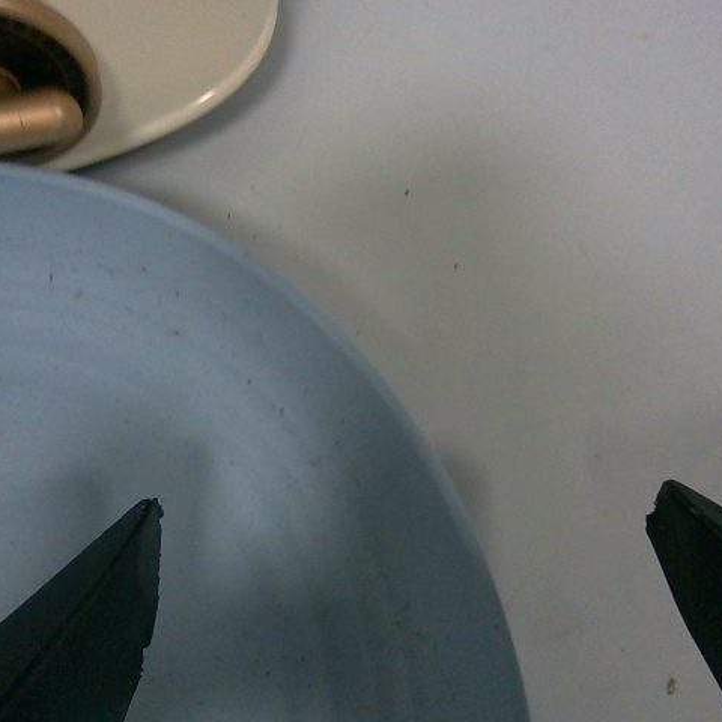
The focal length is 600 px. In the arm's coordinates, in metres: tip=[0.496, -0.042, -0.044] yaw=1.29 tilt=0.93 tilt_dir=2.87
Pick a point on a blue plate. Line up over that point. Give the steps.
Blue plate: pixel (78, 391)
Spot straight below the gripper: (376, 512)
Offset right in the picture ≈ -0.063 m
Offset up in the picture ≈ 0.026 m
Picture right, in the arm's axes = (cos(yaw), sin(yaw)) = (cos(1.29), sin(1.29)) = (0.277, 0.961)
Picture up, in the arm's axes = (-sin(yaw), cos(yaw)) = (-0.961, 0.277)
Move = offset right × picture right + offset up × picture up = -0.063 × (0.277, 0.961) + 0.026 × (-0.961, 0.277) = (-0.042, -0.053) m
Target = tip + move = (0.496, -0.042) + (-0.042, -0.053) = (0.454, -0.095) m
Length of the move = √((-0.042)² + (-0.053)²) = 0.068 m
Already lined up (within 0.02 m)? 0.068 ≥ 0.02, so no
